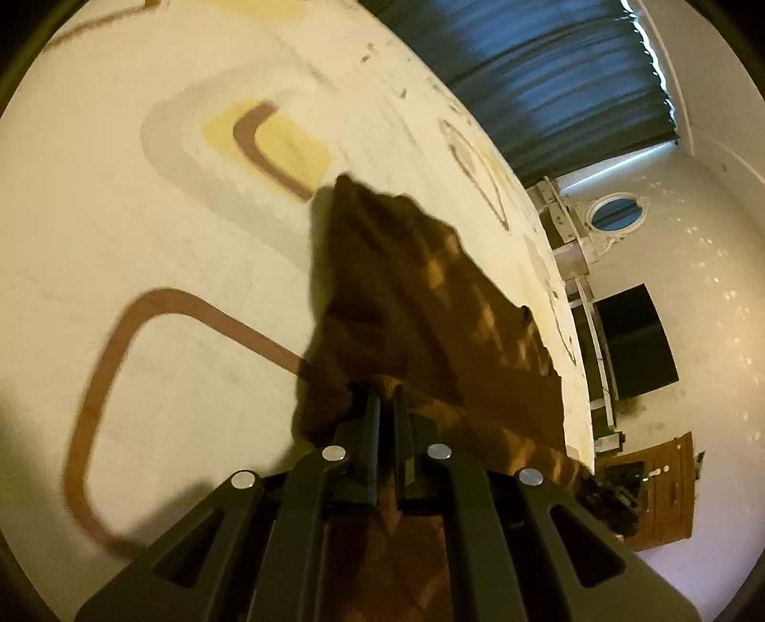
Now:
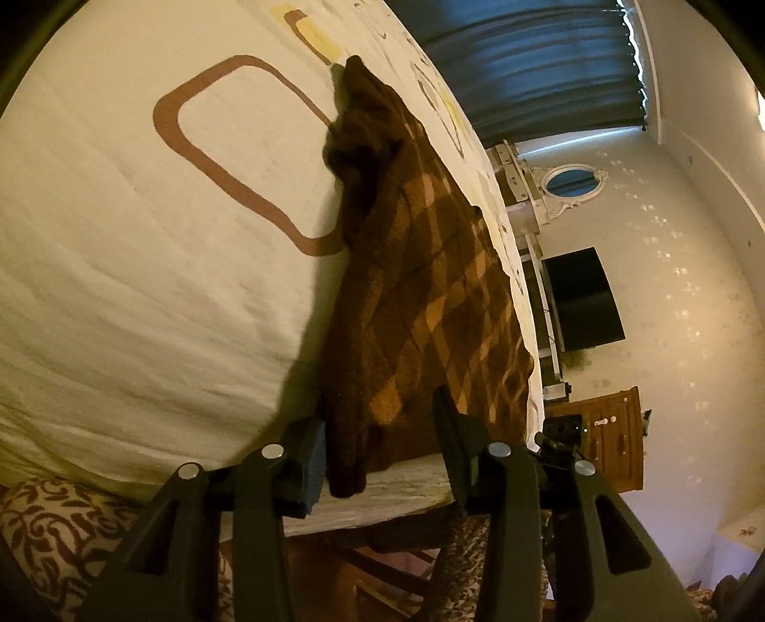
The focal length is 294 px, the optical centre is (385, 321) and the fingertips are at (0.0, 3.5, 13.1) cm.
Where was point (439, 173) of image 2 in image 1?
[479, 306]
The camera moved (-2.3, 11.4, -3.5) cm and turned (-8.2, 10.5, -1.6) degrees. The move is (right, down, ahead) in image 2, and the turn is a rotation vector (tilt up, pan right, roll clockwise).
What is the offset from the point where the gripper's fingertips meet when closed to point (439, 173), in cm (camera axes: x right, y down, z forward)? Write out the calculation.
In image 1: (479, 306)
Lens distortion: too large to triangulate
Estimated depth: about 29.2 cm
Right of the camera: about 6.0 cm
Down from the camera: about -16.3 cm
From the fingertips = (right, down, depth) - fingertips = (6.0, -16.3, 29.2) - (0.0, 3.5, 13.1) = (6.0, -19.8, 16.1) cm
Between the fingers? no
